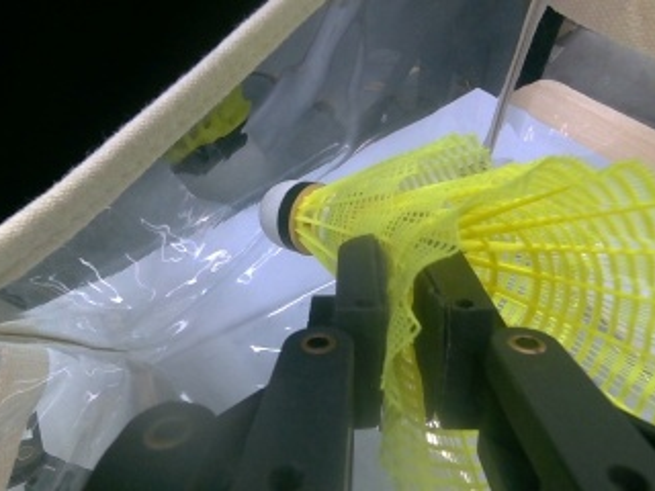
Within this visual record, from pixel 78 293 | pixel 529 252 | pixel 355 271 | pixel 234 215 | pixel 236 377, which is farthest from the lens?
pixel 234 215

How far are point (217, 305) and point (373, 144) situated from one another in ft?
0.628

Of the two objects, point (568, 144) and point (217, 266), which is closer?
point (217, 266)

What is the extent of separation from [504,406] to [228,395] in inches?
8.24

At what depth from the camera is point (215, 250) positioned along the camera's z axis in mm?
319

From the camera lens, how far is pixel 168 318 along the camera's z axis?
286 mm

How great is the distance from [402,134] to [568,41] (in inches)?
71.15

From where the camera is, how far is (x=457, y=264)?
3.54 inches

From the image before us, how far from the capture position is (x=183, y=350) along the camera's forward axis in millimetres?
269

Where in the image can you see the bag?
[76, 195]

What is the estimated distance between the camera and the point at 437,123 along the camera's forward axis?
1.272ft

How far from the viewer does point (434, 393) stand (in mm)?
79

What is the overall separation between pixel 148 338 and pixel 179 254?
0.220ft

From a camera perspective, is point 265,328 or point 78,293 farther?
point 78,293

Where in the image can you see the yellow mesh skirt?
(496, 256)

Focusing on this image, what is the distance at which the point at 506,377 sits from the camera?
0.063 metres

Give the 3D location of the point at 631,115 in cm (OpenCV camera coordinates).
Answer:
(102.8, -44.0, 143.0)

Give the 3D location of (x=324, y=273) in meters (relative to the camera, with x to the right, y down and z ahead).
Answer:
(-0.002, 0.018, 0.295)

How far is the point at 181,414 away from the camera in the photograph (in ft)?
0.199
